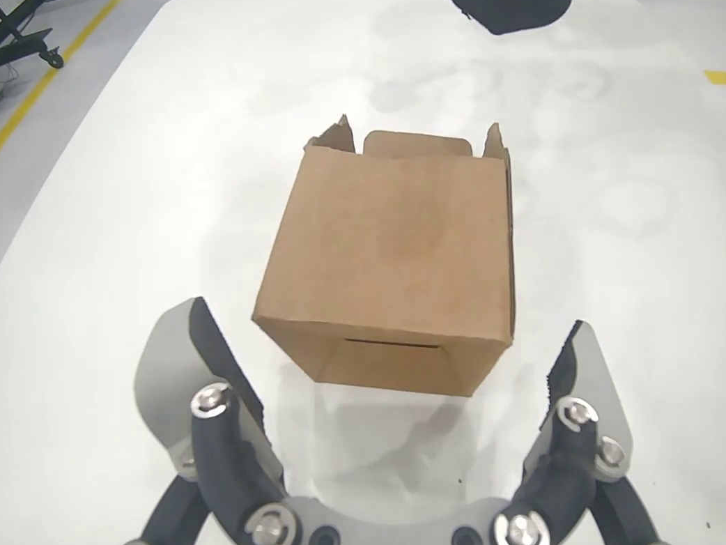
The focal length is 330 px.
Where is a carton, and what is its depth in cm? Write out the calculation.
Location: (392, 254)
Endpoints: (266, 267), (513, 259)
Apparent span = √((513 - 266)² + (267 - 259)²) = 247 px
Real span ≈ 8.1 cm
Depth = focal length · real span / apparent span = 330 · 8.1 / 247 = 10.8 cm
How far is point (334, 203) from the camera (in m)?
0.12
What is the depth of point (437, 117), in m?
0.27
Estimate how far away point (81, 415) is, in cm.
16.4
